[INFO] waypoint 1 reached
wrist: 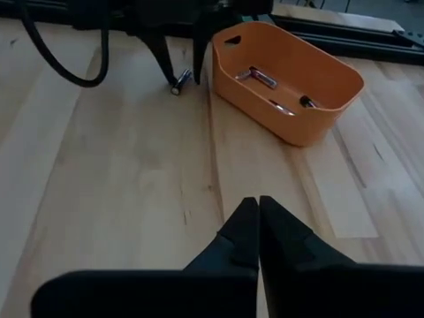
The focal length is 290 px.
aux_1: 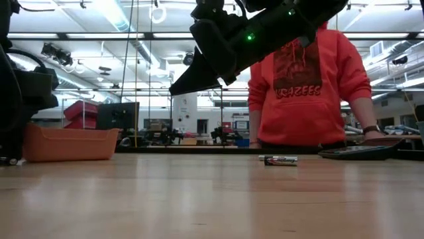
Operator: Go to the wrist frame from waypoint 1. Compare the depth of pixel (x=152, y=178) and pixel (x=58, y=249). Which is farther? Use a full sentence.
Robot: Between pixel (x=152, y=178) and pixel (x=58, y=249), the one lying at greater depth is pixel (x=152, y=178).
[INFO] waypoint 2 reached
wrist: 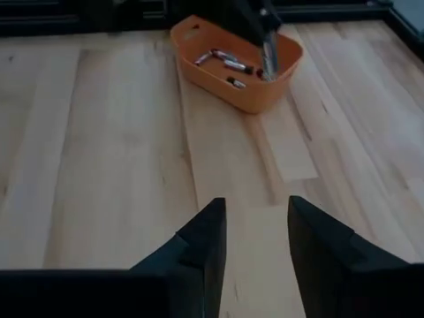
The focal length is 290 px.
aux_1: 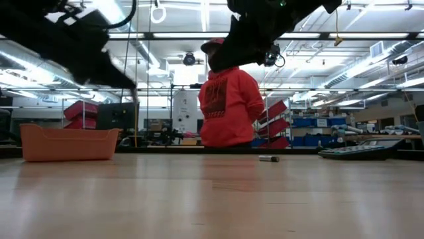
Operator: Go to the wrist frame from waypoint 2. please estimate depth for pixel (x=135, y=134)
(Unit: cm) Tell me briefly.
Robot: The scene depth at pixel (x=135, y=134) is 33.7 cm.
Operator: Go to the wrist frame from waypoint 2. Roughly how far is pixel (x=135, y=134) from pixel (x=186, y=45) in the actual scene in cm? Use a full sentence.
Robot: The direct distance between pixel (x=135, y=134) and pixel (x=186, y=45) works out to 15.5 cm.
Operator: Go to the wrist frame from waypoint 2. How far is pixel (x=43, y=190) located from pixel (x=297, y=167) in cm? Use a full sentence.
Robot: Measured in 3D, the distance from pixel (x=43, y=190) to pixel (x=297, y=167) is 26.5 cm.
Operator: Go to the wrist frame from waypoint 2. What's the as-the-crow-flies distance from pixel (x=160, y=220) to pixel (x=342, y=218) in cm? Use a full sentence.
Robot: The real-world distance between pixel (x=160, y=220) and pixel (x=342, y=218) is approximately 18.0 cm.
